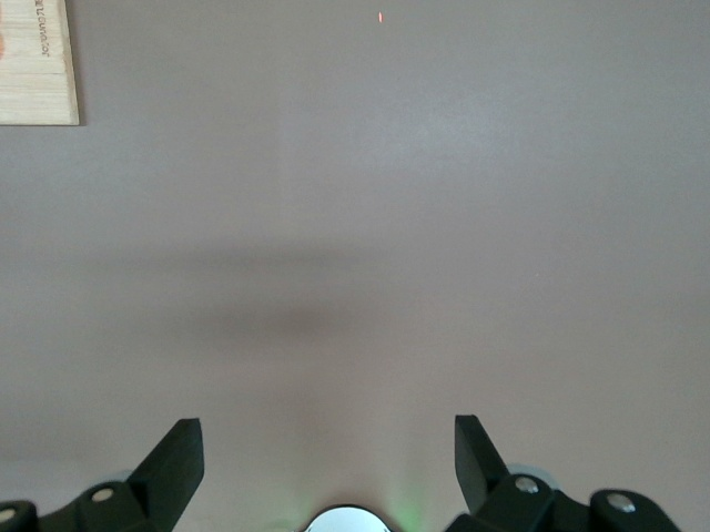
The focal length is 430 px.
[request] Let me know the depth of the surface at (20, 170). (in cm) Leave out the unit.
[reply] 60.9
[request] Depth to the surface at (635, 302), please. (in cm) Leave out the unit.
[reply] 62.7
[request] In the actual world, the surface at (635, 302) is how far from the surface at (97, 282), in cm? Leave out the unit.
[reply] 80.1
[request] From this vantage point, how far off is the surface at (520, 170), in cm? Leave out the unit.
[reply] 59.4
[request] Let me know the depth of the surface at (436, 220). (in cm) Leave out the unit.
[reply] 61.0
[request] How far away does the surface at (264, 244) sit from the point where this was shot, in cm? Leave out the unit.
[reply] 62.3
